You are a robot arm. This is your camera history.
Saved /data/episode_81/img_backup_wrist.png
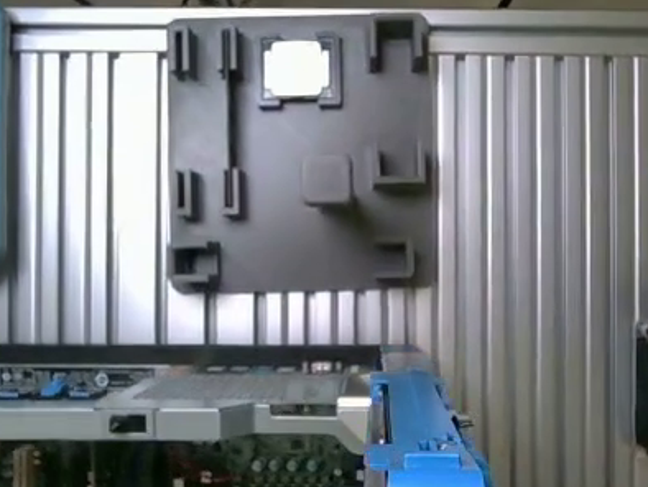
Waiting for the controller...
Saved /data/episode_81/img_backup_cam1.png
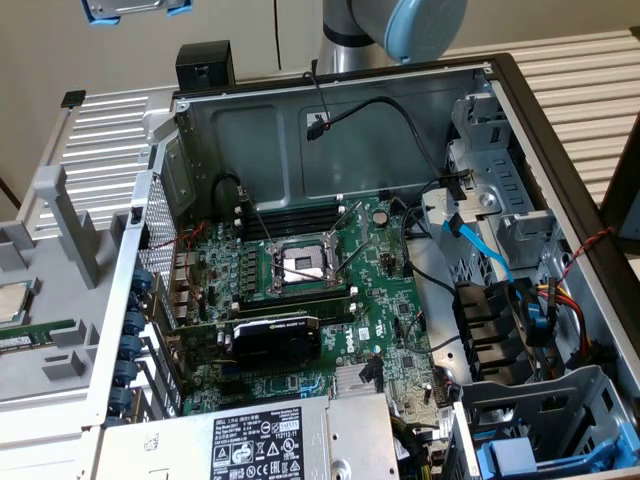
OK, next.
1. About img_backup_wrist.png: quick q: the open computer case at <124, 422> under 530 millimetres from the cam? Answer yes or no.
yes
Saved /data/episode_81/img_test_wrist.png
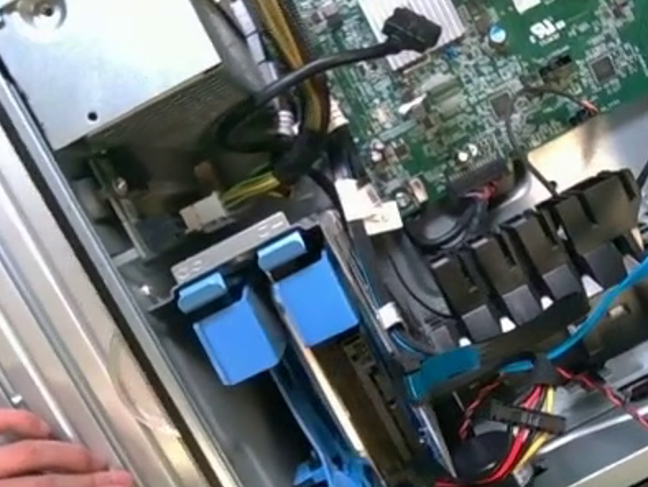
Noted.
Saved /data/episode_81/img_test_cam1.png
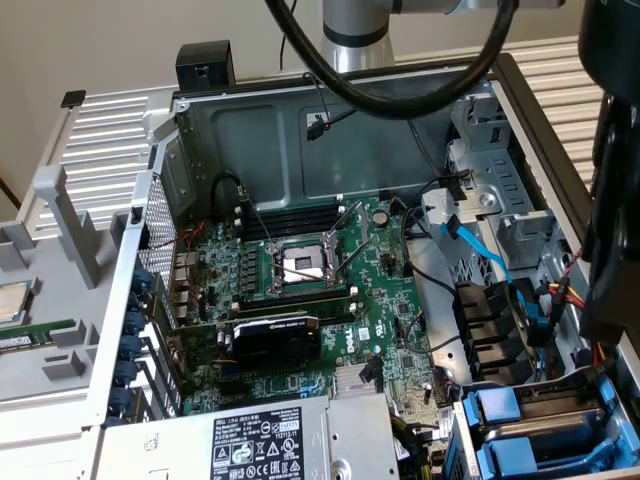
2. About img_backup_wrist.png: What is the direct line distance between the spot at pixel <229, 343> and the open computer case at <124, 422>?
174 millimetres
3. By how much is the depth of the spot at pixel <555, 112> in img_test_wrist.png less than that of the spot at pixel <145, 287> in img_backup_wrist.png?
168 millimetres
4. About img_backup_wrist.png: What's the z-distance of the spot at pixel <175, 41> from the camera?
502 millimetres
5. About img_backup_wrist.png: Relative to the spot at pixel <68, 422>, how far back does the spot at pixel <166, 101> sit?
181 millimetres
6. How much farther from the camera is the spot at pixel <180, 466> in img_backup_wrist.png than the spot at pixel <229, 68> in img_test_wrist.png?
263 millimetres
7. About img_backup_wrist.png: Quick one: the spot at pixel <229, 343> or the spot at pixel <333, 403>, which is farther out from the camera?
the spot at pixel <229, 343>
